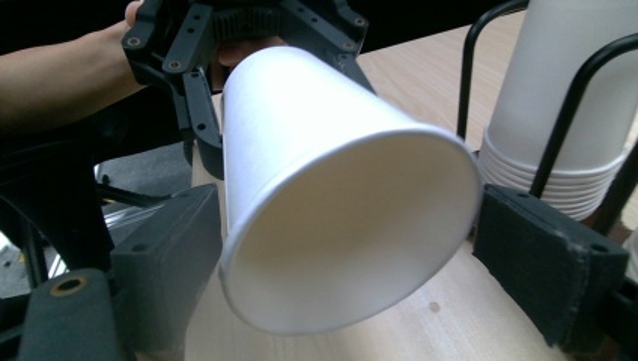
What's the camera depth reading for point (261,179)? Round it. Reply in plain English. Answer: About 0.07 metres from the camera.
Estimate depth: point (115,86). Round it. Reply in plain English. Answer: Point (115,86) sits about 0.31 metres away.
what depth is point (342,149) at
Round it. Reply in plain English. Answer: Looks like 0.06 metres.
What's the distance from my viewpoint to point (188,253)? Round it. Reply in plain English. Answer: 0.07 metres from the camera.
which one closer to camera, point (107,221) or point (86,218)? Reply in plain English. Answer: Point (86,218), it seems.
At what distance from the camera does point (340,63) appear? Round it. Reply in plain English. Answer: About 0.15 metres.
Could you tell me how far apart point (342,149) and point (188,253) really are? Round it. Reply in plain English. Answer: 0.04 metres
